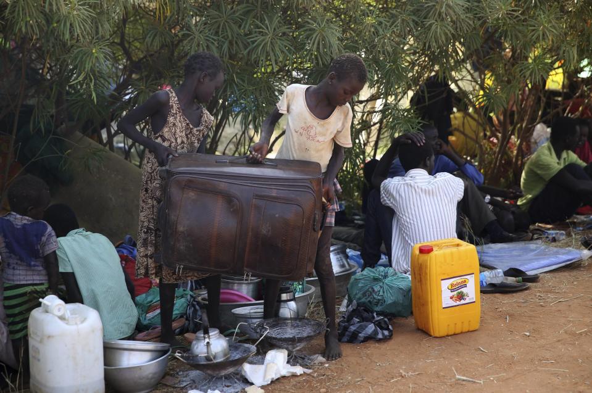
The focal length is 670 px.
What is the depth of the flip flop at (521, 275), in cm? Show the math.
Endpoints: (504, 270), (538, 280)
Physical size ≈ 26.0 cm
Size in the image = sqrt((538 - 504)^2 + (280 - 270)^2) = 35 px
Depth = focal length * physical size / size in the image = 670 * 26.0 / 35 = 497.7 cm
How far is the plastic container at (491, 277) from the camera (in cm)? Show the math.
Endpoints: (479, 280), (504, 275)
Physical size ≈ 17.6 cm
Size in the image = sqrt((504 - 479)^2 + (280 - 275)^2) = 25 px
Depth = focal length * physical size / size in the image = 670 * 17.6 / 25 = 471.7 cm
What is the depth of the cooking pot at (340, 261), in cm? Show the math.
Endpoints: (336, 244), (342, 272)
Physical size ≈ 19.9 cm
Size in the image = sqrt((342 - 336)^2 + (272 - 244)^2) = 29 px
Depth = focal length * physical size / size in the image = 670 * 19.9 / 29 = 459.8 cm
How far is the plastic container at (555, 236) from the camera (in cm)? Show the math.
Endpoints: (545, 236), (565, 236)
Physical size ≈ 18.5 cm
Size in the image = 565 - 545 = 20 px
Depth = focal length * physical size / size in the image = 670 * 18.5 / 20 = 619.8 cm
